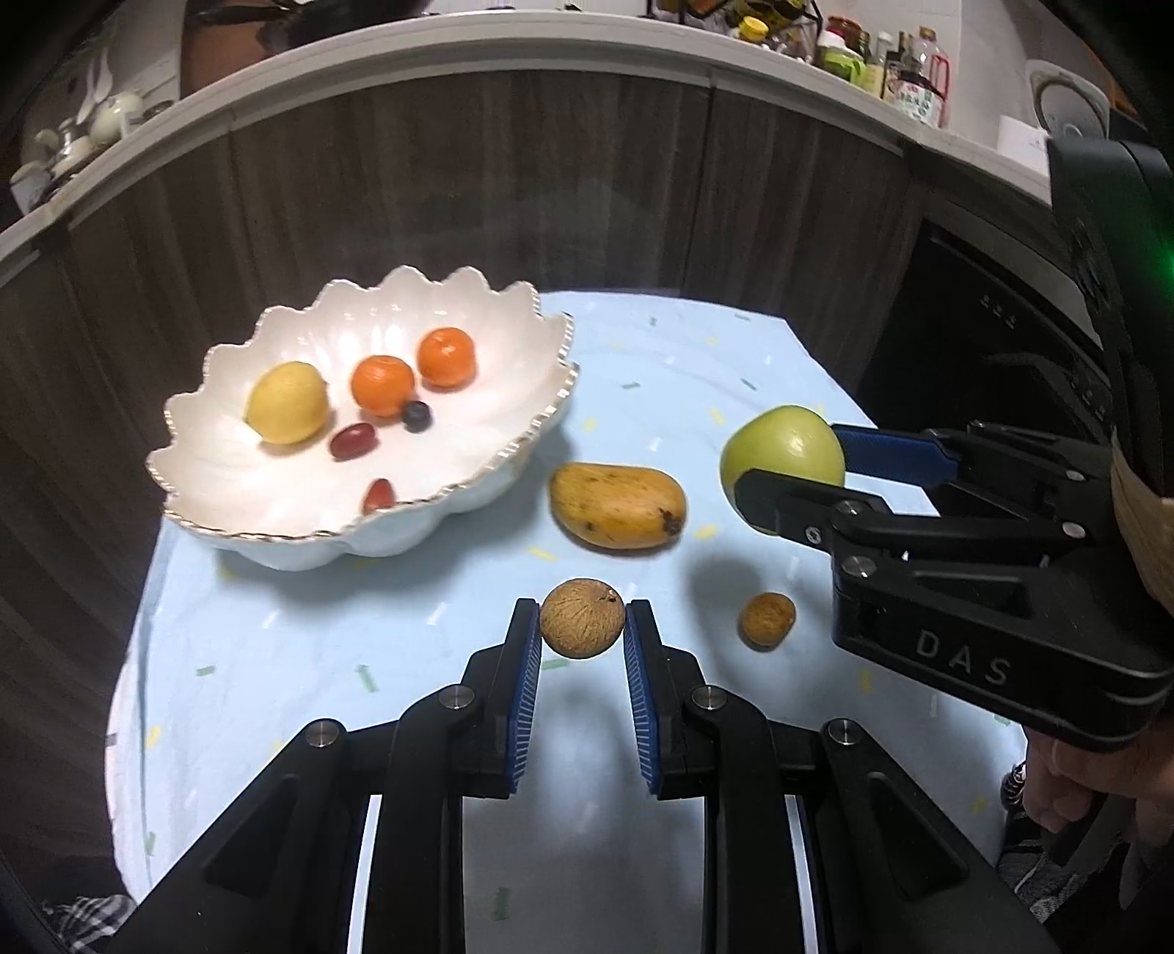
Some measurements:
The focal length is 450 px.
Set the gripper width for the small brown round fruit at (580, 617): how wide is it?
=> about 2.2 centimetres
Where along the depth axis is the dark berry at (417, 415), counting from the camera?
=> about 27.7 centimetres
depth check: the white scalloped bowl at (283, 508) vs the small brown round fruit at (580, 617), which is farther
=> the white scalloped bowl
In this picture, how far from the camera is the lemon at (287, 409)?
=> about 23.9 centimetres
